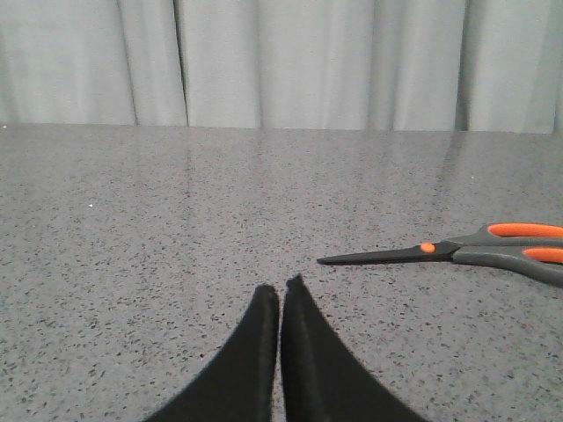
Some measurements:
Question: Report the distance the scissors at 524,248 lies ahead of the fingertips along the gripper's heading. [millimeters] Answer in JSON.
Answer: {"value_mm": 181}

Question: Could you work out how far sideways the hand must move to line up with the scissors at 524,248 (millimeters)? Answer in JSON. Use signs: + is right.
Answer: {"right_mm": 177}

